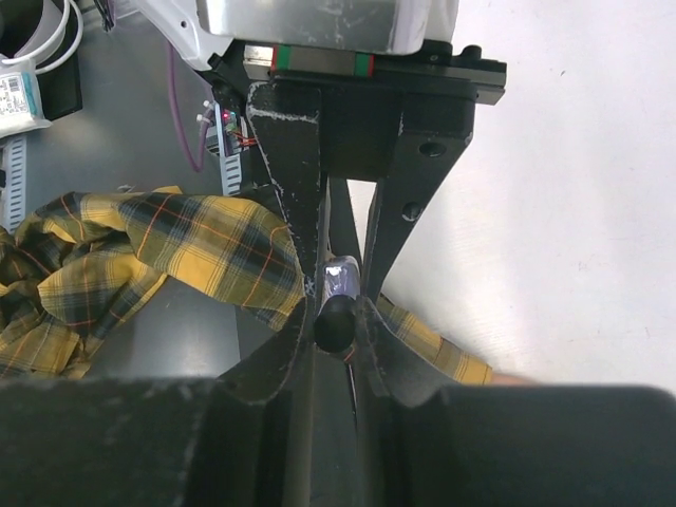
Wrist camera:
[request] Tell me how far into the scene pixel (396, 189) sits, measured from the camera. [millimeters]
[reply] Approx. 148 millimeters
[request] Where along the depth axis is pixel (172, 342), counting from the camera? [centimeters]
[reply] Approx. 52.0 centimeters
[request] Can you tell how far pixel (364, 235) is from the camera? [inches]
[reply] Approx. 19.4 inches
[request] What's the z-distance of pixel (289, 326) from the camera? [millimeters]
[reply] Approx. 113 millimeters
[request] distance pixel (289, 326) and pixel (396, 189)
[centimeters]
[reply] Approx. 6.5 centimeters
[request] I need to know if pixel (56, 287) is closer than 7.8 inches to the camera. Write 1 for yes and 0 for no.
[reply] 0
